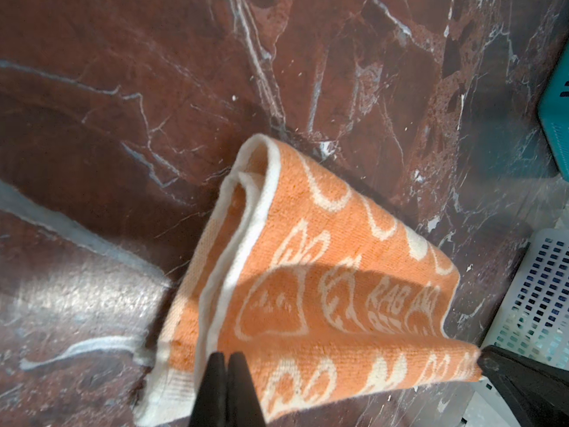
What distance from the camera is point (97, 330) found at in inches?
4.29

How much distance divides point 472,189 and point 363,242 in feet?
0.682

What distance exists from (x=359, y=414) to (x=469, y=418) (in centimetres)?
60.8

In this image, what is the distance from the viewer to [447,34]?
0.213 meters

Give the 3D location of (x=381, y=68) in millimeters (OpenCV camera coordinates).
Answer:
(52, -77, 178)

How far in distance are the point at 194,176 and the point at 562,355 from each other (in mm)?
617

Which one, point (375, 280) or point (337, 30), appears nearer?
point (337, 30)

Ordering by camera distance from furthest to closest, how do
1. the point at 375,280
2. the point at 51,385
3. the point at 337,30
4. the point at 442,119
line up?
1. the point at 442,119
2. the point at 375,280
3. the point at 337,30
4. the point at 51,385

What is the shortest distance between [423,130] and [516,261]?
0.465 metres

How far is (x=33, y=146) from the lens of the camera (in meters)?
0.077

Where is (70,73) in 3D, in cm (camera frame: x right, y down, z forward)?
(-6.5, -4.0, 7.8)

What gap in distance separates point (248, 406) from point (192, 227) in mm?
72

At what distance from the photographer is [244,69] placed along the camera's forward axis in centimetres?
11.9

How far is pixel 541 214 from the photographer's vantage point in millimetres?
588

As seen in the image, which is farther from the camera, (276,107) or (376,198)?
(376,198)

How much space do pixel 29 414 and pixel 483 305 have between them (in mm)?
586

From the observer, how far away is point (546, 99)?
1.215 ft

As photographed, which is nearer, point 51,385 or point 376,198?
point 51,385

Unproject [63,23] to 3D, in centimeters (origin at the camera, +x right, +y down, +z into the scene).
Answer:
(-6.4, -5.2, 7.4)

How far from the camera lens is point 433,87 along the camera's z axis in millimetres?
223

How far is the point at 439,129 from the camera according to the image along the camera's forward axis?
9.79 inches

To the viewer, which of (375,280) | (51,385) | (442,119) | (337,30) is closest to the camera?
(51,385)

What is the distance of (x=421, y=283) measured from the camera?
0.859 feet
